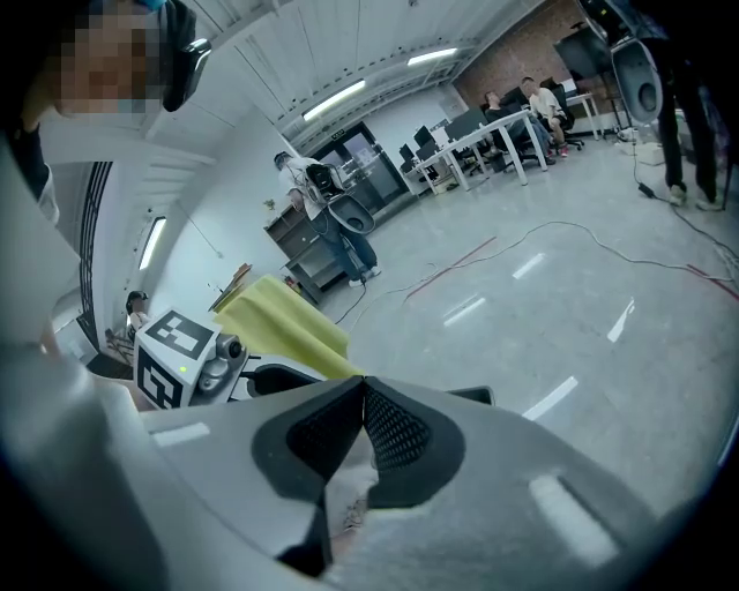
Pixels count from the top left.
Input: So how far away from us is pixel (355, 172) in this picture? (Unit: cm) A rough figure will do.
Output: Roughly 407 cm from the viewpoint.
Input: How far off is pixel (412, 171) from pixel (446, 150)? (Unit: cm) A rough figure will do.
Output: Best guess: 150 cm.
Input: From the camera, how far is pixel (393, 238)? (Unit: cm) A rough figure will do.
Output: That's 269 cm.
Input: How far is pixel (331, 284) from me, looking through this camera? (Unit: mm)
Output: Its depth is about 2637 mm.
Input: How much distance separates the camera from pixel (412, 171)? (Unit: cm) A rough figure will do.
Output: It's roughly 344 cm from the lens.
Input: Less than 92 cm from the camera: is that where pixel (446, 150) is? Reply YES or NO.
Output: NO.
